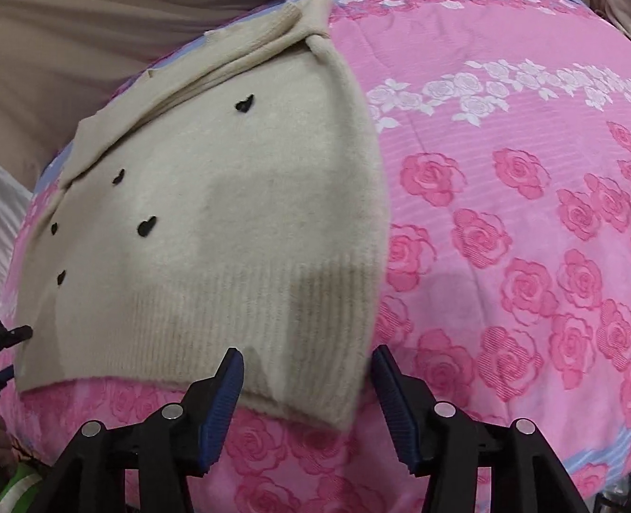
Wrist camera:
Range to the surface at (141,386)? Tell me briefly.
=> The surface at (141,386) sits about 14.7 centimetres away.
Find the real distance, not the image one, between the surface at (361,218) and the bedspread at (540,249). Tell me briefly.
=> About 9.2 centimetres.
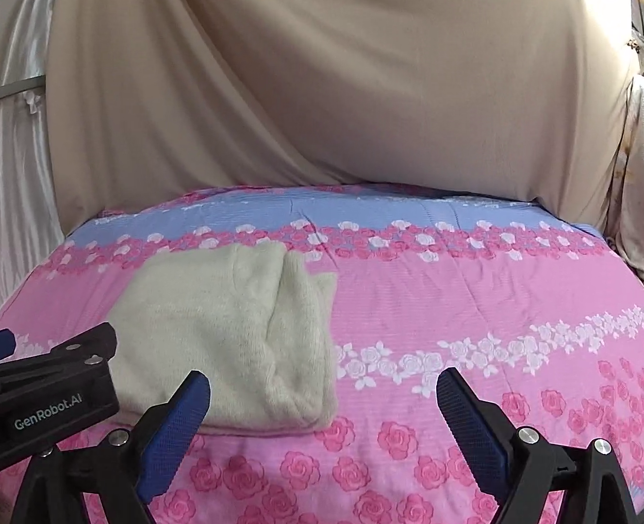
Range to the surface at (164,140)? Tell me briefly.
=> The surface at (164,140) sits about 62.8 centimetres away.
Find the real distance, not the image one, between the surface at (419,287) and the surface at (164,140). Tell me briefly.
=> About 66.2 centimetres.
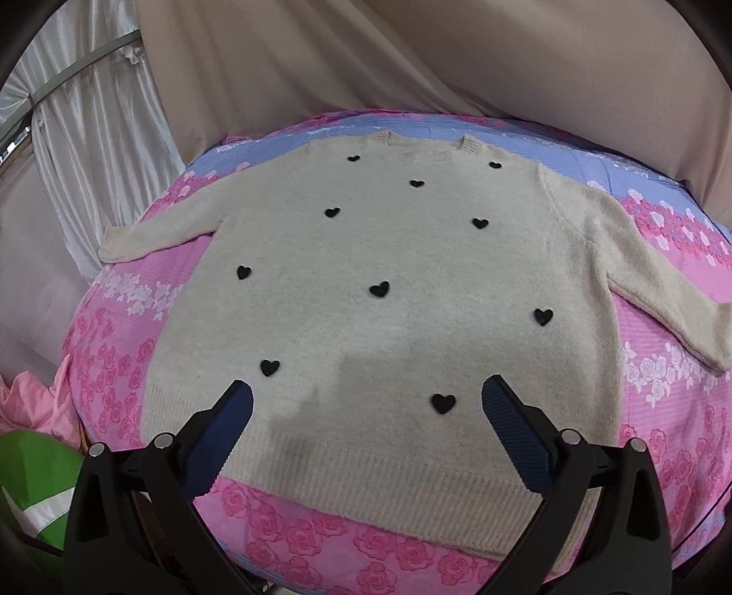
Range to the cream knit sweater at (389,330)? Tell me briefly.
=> The cream knit sweater at (389,330) sits about 24.5 centimetres away.
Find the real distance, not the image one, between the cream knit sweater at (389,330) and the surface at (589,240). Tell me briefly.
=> About 26.4 centimetres.
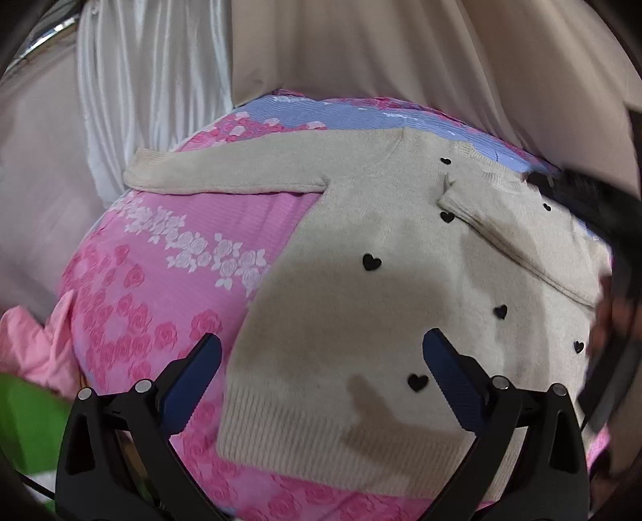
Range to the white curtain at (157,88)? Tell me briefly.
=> The white curtain at (157,88) sits about 31.4 centimetres away.
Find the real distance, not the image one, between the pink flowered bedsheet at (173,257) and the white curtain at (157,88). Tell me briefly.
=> About 36.0 centimetres.
